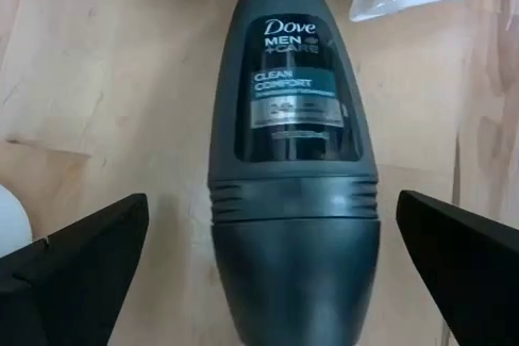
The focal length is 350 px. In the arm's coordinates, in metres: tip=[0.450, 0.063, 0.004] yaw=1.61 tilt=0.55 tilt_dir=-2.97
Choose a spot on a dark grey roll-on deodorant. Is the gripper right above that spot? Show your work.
Dark grey roll-on deodorant: pixel (294, 145)
Going straight down, the gripper lands at: (281, 210)
Gap right in the image ~ 0.003 m
Gap up in the image ~ 0.015 m
Image right, in the arm's axes = (cos(yaw), sin(yaw)) = (cos(1.61), sin(1.61)) = (-0.039, 0.999)
Image up, in the arm's axes = (-sin(yaw), cos(yaw)) = (-0.999, -0.039)
Move = gap right * image right + gap up * image up = 0.003 * (-0.039, 0.999) + 0.015 * (-0.999, -0.039) = (-0.015, 0.002) m
Target = tip + move = (0.450, 0.063) + (-0.015, 0.002) = (0.435, 0.065) m
Distance to move = sqrt((-0.015)**2 + 0.002**2) = 0.015 m
Lined up (within 0.02 m)? 0.015 < 0.02, so yes
